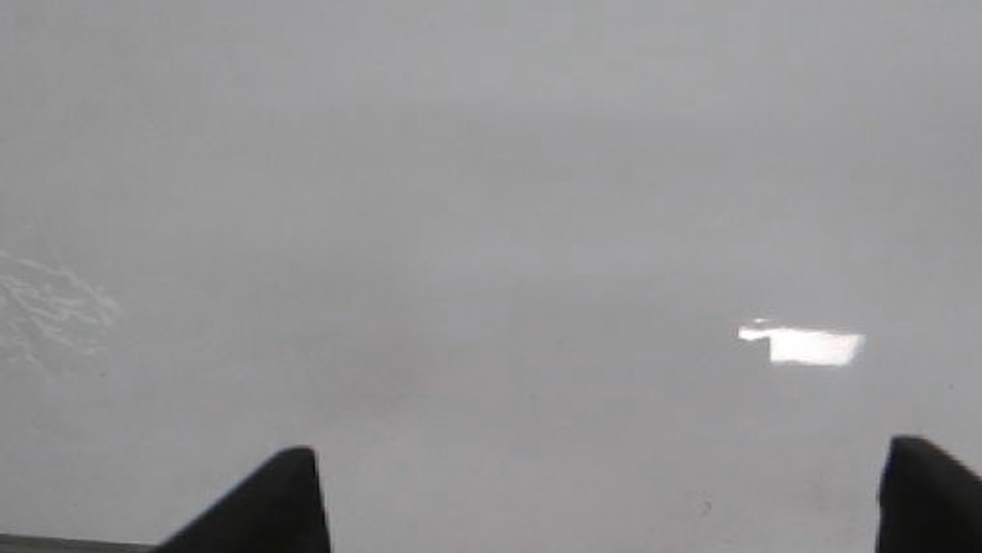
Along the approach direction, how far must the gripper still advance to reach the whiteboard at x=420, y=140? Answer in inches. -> Approximately 8.1in
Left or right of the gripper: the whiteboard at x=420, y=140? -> Left
